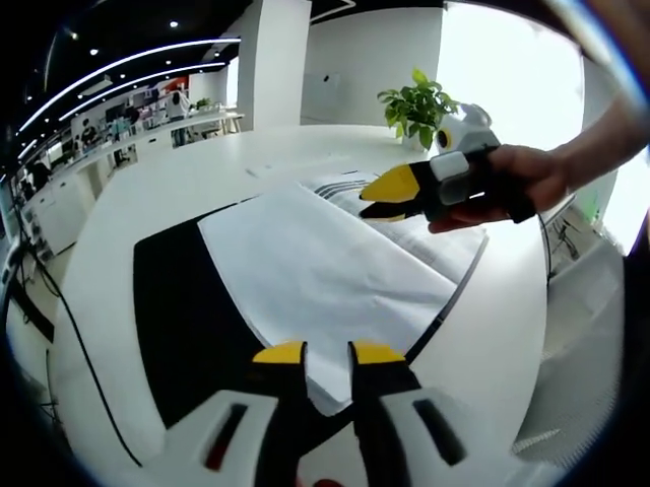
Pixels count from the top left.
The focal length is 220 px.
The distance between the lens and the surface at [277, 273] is 21.2 centimeters.
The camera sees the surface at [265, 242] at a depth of 24.7 centimeters.
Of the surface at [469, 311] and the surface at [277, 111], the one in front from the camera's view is the surface at [469, 311].
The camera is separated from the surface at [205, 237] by 24.7 centimeters.
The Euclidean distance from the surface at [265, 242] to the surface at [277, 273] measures 5.2 centimeters.
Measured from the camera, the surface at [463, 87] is 152.8 centimeters away.
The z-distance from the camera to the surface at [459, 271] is 22.5 centimeters.
